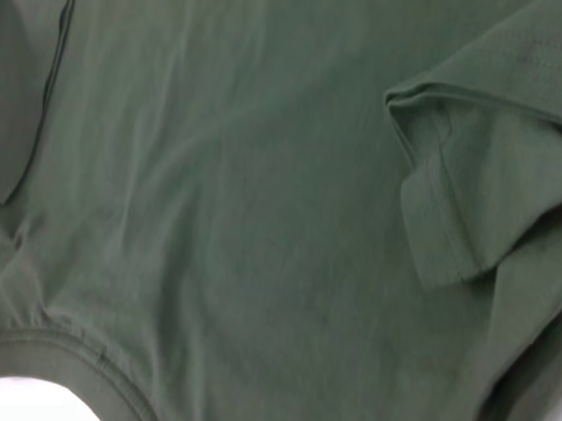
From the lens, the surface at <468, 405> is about 8.0 in away.
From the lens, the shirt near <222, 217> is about 11.0 in away.
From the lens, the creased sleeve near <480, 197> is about 8.0 in away.
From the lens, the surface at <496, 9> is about 8.8 in away.
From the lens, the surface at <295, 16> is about 10.9 in away.
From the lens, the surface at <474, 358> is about 8.0 in away.
